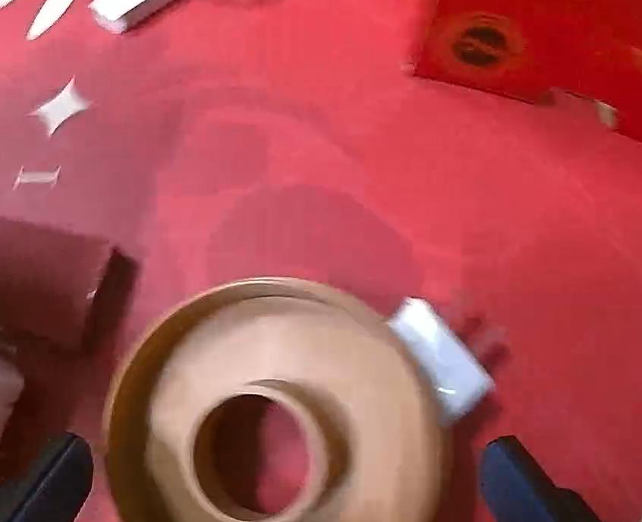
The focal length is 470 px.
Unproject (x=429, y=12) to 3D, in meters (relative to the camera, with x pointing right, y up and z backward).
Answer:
(0.034, 0.076, -0.126)

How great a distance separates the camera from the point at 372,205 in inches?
5.46

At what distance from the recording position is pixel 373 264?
132mm

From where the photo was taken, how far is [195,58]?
0.512 feet

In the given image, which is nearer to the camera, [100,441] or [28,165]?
[100,441]

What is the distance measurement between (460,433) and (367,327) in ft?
0.135

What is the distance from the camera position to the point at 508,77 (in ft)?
0.485

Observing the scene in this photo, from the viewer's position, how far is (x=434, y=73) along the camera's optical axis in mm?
155

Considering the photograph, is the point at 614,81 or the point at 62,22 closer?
the point at 614,81

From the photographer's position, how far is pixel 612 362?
127 mm

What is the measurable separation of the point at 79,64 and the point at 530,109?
0.569 ft

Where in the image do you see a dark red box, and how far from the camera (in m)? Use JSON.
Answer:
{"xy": [45, 277], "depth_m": 0.116}

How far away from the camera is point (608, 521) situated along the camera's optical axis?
0.109 meters

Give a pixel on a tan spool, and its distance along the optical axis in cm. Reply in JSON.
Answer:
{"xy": [280, 452], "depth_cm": 11.2}

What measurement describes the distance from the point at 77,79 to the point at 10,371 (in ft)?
0.366

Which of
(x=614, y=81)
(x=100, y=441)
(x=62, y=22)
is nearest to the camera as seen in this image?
(x=100, y=441)

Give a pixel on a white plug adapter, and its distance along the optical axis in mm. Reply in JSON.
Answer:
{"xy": [443, 361], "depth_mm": 111}

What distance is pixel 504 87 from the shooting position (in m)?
0.154

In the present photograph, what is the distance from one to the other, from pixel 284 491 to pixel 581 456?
3.48 inches

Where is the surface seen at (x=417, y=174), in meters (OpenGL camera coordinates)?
(0.031, 0.027, -0.144)
